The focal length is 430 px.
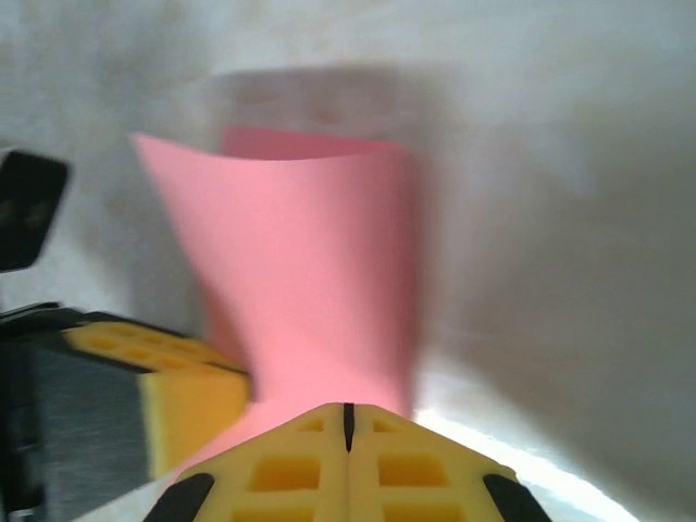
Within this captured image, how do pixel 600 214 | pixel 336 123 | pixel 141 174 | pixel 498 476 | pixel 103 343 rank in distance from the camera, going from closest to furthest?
pixel 498 476 → pixel 600 214 → pixel 336 123 → pixel 103 343 → pixel 141 174

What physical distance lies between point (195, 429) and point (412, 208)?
0.337 feet

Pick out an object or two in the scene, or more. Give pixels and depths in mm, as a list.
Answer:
- paper (317,273): 134 mm

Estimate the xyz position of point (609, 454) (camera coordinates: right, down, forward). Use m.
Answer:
(0.053, 0.038, 0.086)

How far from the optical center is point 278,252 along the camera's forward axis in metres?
0.144

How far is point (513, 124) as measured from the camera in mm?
92

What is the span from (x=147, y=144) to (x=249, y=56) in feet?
0.262

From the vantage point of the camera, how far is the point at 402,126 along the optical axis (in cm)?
10.9

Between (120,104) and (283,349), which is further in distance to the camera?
(120,104)

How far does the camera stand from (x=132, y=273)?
0.220 m

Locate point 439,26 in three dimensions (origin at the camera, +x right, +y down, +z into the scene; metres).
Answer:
(0.022, -0.056, 0.100)

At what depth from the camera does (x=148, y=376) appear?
13.4cm

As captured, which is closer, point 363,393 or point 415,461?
point 415,461

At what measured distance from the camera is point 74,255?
0.892ft

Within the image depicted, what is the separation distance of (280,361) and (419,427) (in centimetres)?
8.2

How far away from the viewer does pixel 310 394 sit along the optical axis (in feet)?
0.468

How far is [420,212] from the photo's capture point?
0.109 meters

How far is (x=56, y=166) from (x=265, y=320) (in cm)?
8.9
